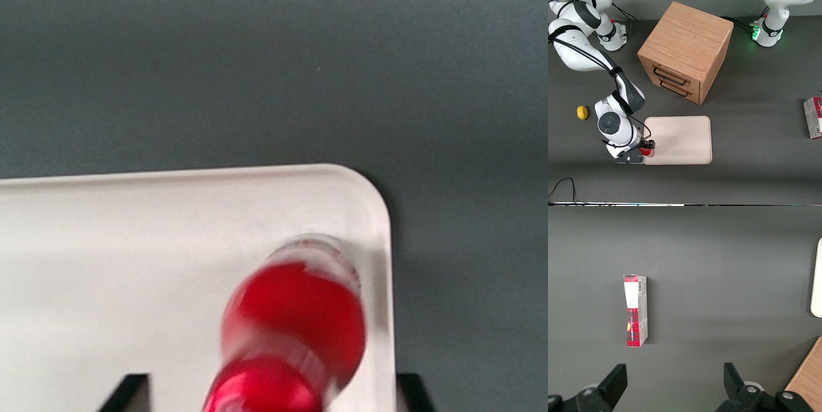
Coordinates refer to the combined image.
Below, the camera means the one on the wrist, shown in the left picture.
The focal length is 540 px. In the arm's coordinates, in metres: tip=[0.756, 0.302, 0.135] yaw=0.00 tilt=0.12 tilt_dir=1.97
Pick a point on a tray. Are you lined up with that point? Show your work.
Tray: pixel (56, 279)
Going straight down, the gripper lands at: (265, 395)
Offset right in the image ≈ -0.134 m
Offset up in the image ≈ 0.014 m
Image right, in the arm's axes = (cos(yaw), sin(yaw)) = (cos(0.00), sin(0.00)) = (1.000, 0.000)
Image up, in the arm's axes = (-sin(yaw), cos(yaw)) = (0.000, 1.000)
Move = offset right × image right + offset up × image up = -0.134 × (1.000, 0.000) + 0.014 × (0.000, 1.000) = (-0.134, 0.014) m
Goal = tip + move = (0.756, 0.302) + (-0.134, 0.014) = (0.622, 0.316) m
Length of the move = √((-0.134)² + 0.014²) = 0.135 m
Lined up (within 0.02 m)? 0.135 ≥ 0.02, so no
